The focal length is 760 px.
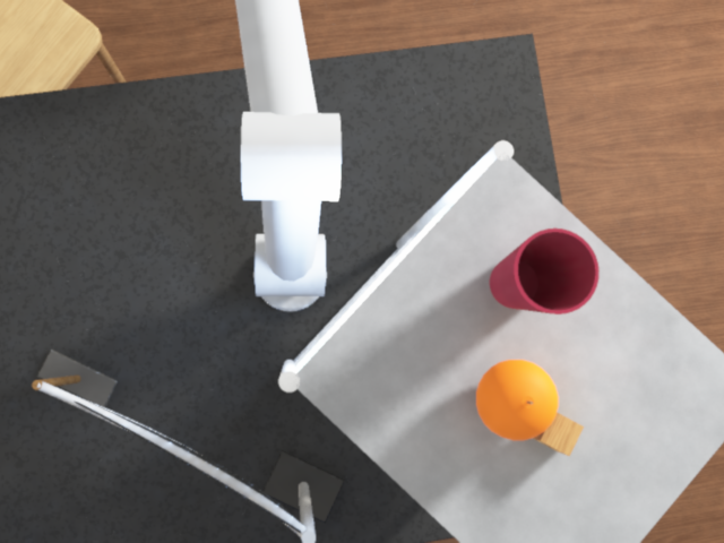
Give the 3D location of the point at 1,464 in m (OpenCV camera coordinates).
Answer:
(-0.611, 0.327, 1.259)

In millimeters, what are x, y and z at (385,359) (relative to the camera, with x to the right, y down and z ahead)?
(21, 80, 688)

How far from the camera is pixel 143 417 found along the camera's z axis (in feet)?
4.23

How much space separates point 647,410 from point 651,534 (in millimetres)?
1791

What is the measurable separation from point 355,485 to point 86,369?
504mm

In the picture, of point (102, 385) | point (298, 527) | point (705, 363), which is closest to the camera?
point (705, 363)

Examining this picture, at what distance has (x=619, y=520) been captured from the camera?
69.4 cm

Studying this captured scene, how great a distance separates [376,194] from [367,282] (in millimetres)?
163

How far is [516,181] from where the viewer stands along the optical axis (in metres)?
0.72

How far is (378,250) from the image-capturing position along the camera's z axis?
1.36 m

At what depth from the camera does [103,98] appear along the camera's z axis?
133.8cm

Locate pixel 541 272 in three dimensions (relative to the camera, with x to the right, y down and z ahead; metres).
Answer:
(0.162, 0.000, 0.693)

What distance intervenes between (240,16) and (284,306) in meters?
0.55

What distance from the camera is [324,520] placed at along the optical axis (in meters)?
1.29

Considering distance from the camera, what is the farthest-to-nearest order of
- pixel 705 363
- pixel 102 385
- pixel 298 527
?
pixel 102 385 > pixel 298 527 > pixel 705 363

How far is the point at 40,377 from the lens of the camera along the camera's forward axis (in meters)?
1.26

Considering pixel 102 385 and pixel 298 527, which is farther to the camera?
pixel 102 385

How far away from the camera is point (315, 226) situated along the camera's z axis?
966mm

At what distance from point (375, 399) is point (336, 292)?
667 millimetres

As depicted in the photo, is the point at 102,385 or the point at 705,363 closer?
the point at 705,363

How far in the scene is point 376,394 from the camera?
68.4cm

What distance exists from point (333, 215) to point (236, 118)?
248 mm
